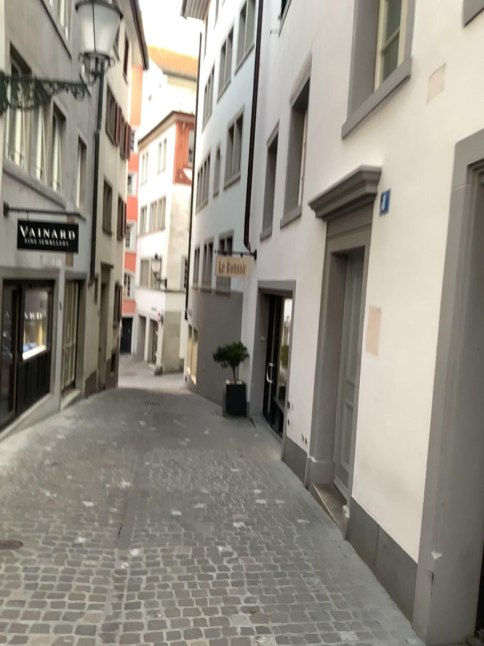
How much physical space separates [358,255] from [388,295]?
0.96 m

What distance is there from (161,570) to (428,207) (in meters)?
2.70

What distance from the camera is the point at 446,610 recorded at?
268 cm

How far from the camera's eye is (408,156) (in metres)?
3.25

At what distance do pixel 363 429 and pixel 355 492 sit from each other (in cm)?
51

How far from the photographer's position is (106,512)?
14.3 ft

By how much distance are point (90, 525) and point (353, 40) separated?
15.3 feet

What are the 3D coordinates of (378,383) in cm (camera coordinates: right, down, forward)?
(91, 42, 362)

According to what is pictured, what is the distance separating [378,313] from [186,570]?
82.4 inches

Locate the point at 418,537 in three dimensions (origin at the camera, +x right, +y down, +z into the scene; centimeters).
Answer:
(91, 112, 278)

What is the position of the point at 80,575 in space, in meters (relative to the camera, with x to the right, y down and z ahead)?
(-0.98, 1.53, 3.25)

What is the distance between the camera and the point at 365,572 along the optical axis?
344 centimetres

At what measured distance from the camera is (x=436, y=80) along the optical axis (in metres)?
2.91

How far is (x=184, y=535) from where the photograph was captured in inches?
157

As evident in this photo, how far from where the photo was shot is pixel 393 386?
11.0ft

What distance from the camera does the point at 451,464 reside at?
2605 millimetres

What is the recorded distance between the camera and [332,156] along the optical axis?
16.1ft

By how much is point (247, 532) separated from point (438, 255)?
2.54 meters
